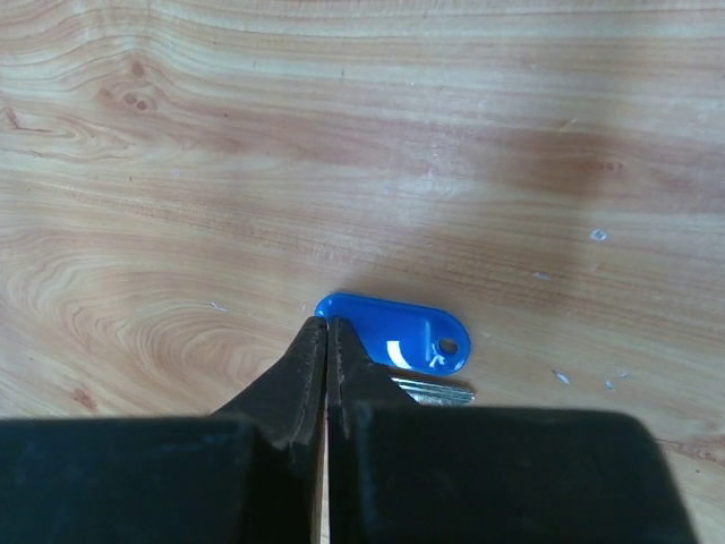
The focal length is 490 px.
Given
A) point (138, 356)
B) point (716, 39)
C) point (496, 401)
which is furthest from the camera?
point (138, 356)

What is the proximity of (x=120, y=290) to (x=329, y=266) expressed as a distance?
0.104 m

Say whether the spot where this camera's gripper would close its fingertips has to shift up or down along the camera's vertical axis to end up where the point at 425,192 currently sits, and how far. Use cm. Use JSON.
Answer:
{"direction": "up", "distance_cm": 3.8}

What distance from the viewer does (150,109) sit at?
0.157m

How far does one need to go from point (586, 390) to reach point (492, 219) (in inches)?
2.04

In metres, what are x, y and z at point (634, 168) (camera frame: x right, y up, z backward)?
(0.059, 0.022, -0.109)

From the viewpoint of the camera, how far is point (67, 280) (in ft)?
0.696

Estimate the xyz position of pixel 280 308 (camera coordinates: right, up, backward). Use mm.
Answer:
(-28, -13, -165)

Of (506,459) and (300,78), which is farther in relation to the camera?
(300,78)

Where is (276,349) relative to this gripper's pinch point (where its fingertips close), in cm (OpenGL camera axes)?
(-1.4, -1.1, -2.4)

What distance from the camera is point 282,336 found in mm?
169

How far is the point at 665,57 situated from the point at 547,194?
0.113ft

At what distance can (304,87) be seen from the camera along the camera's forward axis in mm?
132

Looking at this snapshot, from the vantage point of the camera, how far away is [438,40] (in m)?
0.115

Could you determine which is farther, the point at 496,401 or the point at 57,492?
the point at 496,401

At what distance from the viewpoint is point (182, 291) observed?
18.3 centimetres

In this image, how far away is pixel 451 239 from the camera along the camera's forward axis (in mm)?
131

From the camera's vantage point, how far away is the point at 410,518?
1.18 inches

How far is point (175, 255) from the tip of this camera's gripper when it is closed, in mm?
65

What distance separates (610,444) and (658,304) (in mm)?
98

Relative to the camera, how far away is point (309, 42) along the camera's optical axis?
127 mm

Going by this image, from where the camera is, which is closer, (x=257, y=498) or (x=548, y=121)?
(x=257, y=498)

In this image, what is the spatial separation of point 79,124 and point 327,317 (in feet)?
0.395

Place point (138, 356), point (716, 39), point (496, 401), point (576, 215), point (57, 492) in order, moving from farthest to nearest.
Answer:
1. point (138, 356)
2. point (496, 401)
3. point (576, 215)
4. point (716, 39)
5. point (57, 492)

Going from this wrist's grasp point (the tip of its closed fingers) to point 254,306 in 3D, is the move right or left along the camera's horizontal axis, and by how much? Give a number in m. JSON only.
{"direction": "left", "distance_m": 0.022}

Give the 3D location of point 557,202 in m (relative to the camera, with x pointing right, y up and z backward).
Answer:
(0.046, 0.016, -0.117)

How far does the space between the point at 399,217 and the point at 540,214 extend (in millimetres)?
36
